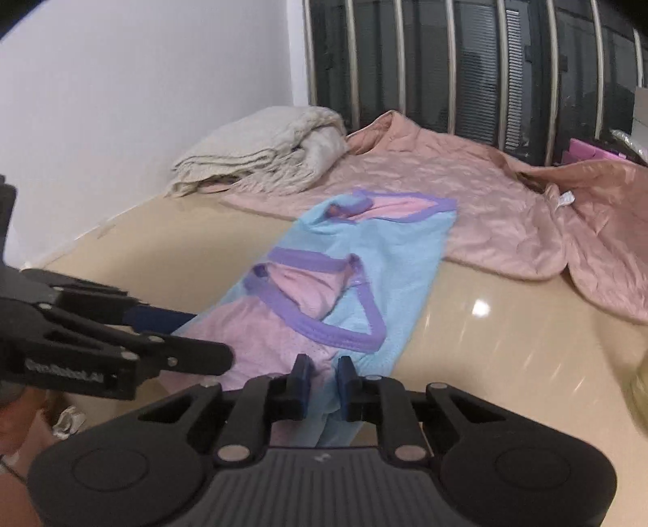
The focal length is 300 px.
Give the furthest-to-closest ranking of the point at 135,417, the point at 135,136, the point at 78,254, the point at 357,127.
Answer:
the point at 357,127, the point at 135,136, the point at 78,254, the point at 135,417

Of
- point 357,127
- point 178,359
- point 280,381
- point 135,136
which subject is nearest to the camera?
point 280,381

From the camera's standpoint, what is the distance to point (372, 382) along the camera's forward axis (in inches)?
3.96

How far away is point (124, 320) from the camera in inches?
6.29

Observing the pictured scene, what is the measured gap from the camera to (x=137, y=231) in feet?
1.329

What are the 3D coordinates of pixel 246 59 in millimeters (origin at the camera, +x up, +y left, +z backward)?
(655, 221, -639)

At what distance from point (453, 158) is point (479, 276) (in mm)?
524

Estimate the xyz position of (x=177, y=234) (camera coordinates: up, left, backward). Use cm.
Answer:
(8.1, 20.2, -37.3)

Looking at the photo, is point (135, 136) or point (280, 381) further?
point (135, 136)

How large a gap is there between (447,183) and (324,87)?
58.0cm

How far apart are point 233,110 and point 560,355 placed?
2.792 feet

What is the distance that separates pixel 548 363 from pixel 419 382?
0.101 metres

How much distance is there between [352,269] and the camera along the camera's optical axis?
23.7 centimetres

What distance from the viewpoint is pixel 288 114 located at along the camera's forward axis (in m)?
0.532

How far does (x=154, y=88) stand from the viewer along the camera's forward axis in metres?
0.458

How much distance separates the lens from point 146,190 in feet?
1.784

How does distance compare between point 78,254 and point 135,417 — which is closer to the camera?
point 135,417

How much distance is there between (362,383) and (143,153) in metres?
0.653

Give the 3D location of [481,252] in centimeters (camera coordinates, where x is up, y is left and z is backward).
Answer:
(4.1, -15.7, -27.2)

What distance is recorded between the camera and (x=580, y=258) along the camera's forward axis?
0.240 m

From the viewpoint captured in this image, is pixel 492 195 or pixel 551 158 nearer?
pixel 492 195

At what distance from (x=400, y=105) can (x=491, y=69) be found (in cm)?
28.3

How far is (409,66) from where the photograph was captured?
0.606 m
